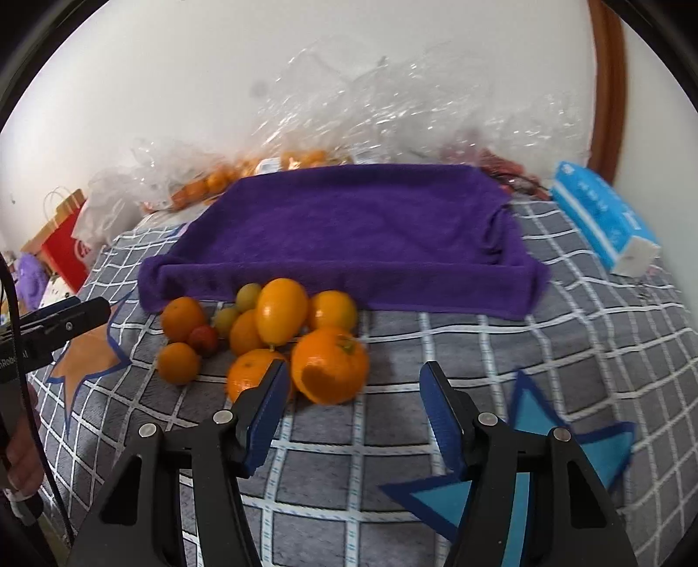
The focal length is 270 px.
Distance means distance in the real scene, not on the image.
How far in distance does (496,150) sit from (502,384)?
38.3 centimetres

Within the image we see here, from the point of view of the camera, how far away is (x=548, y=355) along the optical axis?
0.14 metres

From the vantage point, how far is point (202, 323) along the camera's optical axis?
185mm

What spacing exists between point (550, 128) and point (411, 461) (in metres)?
0.49

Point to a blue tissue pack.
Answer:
(607, 218)

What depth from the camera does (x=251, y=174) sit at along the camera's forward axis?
1.333ft

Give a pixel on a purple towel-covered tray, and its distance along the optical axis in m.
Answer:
[349, 227], 0.270 m

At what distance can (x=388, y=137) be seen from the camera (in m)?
0.32

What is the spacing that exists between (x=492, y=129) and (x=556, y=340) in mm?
382

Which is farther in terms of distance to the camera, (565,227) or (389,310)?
(565,227)

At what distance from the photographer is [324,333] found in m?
0.14

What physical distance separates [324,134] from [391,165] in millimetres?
143

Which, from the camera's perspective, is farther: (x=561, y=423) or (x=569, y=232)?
(x=569, y=232)

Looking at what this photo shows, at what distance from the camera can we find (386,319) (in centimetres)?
18.9

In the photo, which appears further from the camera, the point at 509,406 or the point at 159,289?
the point at 159,289

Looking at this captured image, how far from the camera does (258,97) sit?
0.38 m

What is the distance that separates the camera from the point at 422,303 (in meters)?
0.18

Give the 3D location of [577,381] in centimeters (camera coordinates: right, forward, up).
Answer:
(14.7, 12.4, -5.5)

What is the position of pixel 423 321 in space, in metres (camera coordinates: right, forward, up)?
(0.048, 0.183, -0.017)
